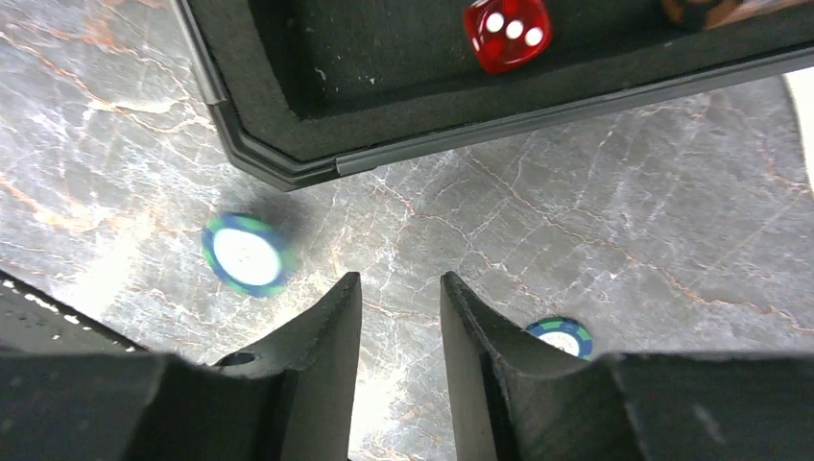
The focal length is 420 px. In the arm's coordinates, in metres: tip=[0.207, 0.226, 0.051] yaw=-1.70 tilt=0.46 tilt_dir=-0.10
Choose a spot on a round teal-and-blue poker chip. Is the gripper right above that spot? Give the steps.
Round teal-and-blue poker chip: pixel (247, 254)
Spot straight below the gripper: (402, 229)
Offset right in the image ~ -0.073 m
Offset up in the image ~ -0.013 m
Image right, in the arm's axes = (cos(yaw), sin(yaw)) = (cos(-1.70), sin(-1.70)) = (-0.129, -0.992)
Image up, in the arm's axes = (-sin(yaw), cos(yaw)) = (0.992, -0.129)
Move = offset right * image right + offset up * image up = -0.073 * (-0.129, -0.992) + (-0.013) * (0.992, -0.129) = (-0.003, 0.074) m
New position = tip + move = (0.207, 0.226) + (-0.003, 0.074) = (0.204, 0.300) m
Distance to move = sqrt((-0.003)**2 + 0.074**2) = 0.074 m
Lined up (within 0.02 m)? 0.074 >= 0.02, so no
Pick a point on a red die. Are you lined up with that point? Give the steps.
Red die: pixel (507, 24)
Spot straight below the gripper: (402, 229)
Offset right in the image ~ 0.027 m
Offset up in the image ~ 0.081 m
Image right, in the arm's axes = (cos(yaw), sin(yaw)) = (cos(-1.70), sin(-1.70)) = (-0.129, -0.992)
Image up, in the arm's axes = (-sin(yaw), cos(yaw)) = (0.992, -0.129)
Move = offset right * image right + offset up * image up = 0.027 * (-0.129, -0.992) + 0.081 * (0.992, -0.129) = (0.077, -0.037) m
New position = tip + move = (0.207, 0.226) + (0.077, -0.037) = (0.284, 0.189) m
Distance to move = sqrt(0.077**2 + (-0.037)**2) = 0.085 m
Lined up (within 0.02 m)? 0.085 >= 0.02, so no
